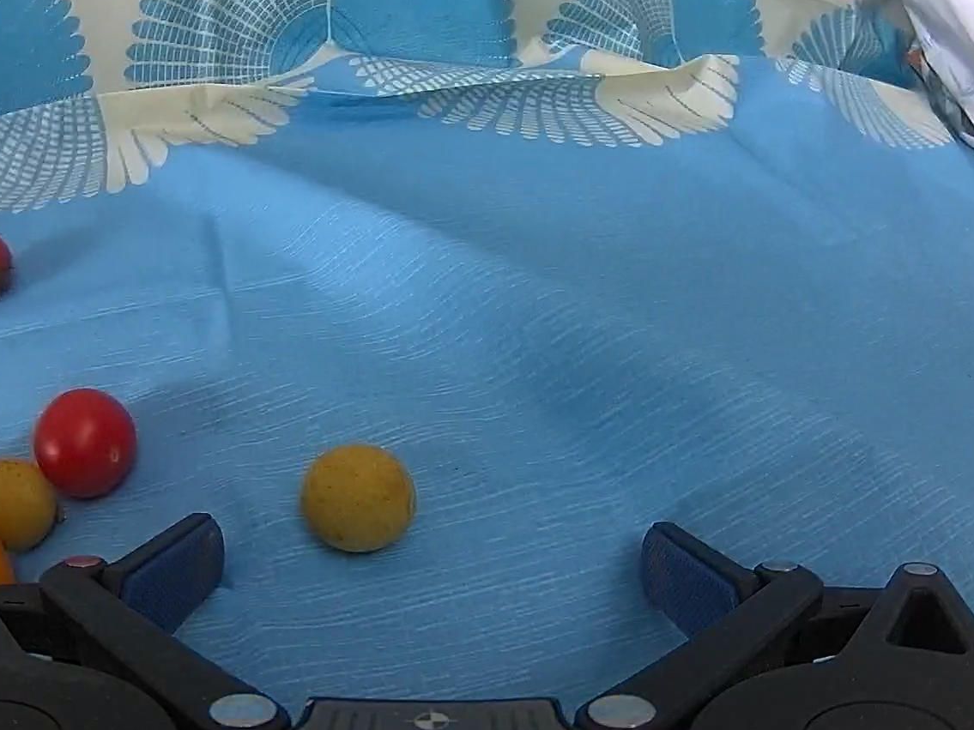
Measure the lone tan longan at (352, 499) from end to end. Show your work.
Physical span ≈ 2.6 cm
Edges: (299, 499), (415, 499)
Span in the image = 415 - 299 = 116 px
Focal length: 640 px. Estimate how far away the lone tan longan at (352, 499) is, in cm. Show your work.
Depth = focal length × physical span / span in the image = 640 × 2.6 / 116 = 14.3 cm
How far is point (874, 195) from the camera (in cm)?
30.3
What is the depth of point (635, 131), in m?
0.34
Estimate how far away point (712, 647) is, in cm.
6.8
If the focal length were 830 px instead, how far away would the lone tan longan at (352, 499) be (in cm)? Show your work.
Depth = focal length × physical span / span in the image = 830 × 2.6 / 116 = 18.6 cm
